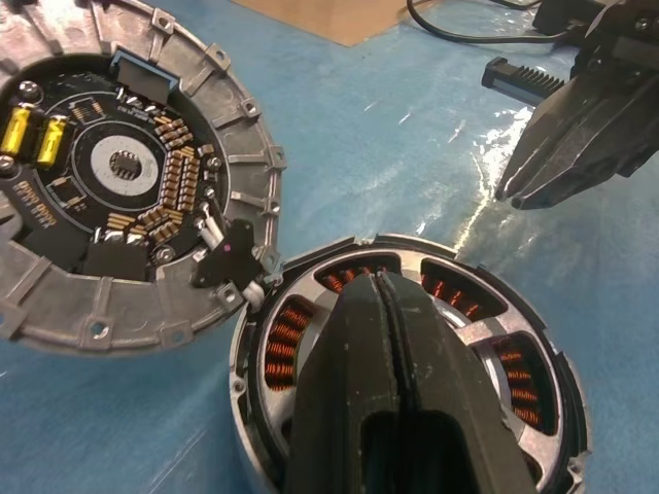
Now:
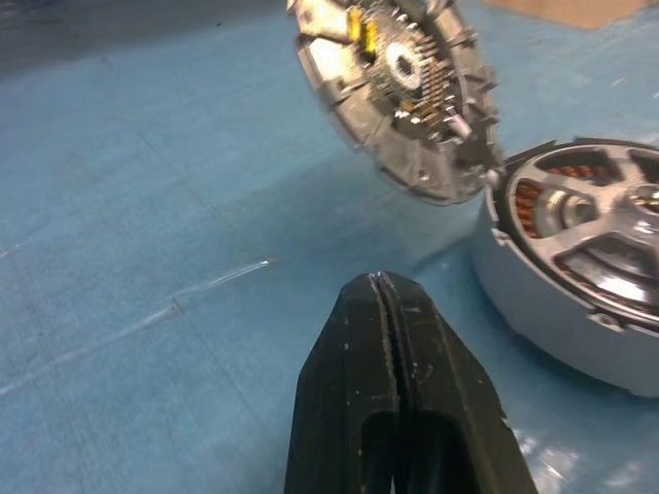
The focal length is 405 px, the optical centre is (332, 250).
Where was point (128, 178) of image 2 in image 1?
out of view
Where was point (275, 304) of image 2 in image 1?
out of view
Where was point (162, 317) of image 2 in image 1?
out of view
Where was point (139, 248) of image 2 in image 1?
out of view
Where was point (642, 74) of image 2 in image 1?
[390, 97]
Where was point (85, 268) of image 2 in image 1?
out of view
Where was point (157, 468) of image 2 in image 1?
out of view
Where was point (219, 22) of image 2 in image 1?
out of view
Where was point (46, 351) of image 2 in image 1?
out of view
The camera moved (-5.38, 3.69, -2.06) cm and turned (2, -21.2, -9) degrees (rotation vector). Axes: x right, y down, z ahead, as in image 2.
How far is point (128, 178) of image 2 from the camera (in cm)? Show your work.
Match in image 1: out of view, so can't triangulate
Depth ≈ 19.4 cm
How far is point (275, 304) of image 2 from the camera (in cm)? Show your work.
Match in image 1: out of view, so can't triangulate
Depth ≈ 14.1 cm
